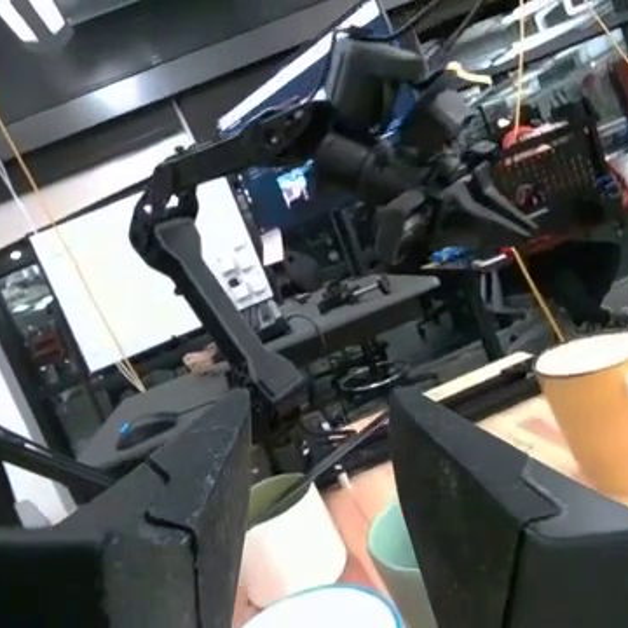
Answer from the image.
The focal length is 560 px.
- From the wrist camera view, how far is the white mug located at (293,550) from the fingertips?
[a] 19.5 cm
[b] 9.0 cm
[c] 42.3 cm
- [c]
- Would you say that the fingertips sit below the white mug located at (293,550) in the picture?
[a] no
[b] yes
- [a]
